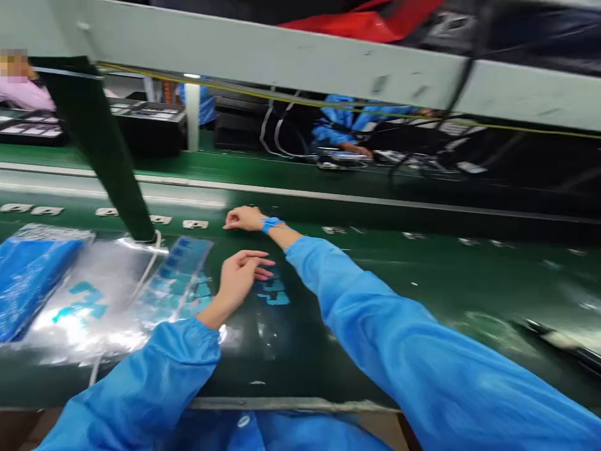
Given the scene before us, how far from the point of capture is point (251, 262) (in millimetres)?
362

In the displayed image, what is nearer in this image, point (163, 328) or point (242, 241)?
point (163, 328)

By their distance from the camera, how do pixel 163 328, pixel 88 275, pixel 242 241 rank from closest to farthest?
1. pixel 163 328
2. pixel 88 275
3. pixel 242 241

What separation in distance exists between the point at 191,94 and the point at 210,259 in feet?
2.60

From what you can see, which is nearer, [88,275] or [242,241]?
[88,275]

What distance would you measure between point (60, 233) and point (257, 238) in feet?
1.64

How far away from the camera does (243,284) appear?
0.33 meters

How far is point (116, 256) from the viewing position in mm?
334

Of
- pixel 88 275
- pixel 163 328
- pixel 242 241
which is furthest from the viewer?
pixel 242 241

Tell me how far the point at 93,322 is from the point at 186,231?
1.025 feet

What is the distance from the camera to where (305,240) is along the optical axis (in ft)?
1.37

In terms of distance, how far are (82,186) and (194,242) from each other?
0.44 m

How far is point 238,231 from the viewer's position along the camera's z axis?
549 millimetres

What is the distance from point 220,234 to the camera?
0.52 m

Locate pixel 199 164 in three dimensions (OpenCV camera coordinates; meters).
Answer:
(-0.557, -0.471, 1.011)

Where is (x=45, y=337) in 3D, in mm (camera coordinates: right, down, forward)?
(-399, 247, 198)

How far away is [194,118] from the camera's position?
697 millimetres

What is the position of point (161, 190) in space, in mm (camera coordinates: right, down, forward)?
(-816, -284, 987)

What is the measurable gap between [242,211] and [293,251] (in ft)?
0.65

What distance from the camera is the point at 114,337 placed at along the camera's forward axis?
242 mm

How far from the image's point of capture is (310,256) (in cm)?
38.1

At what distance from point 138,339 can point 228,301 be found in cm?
17.7
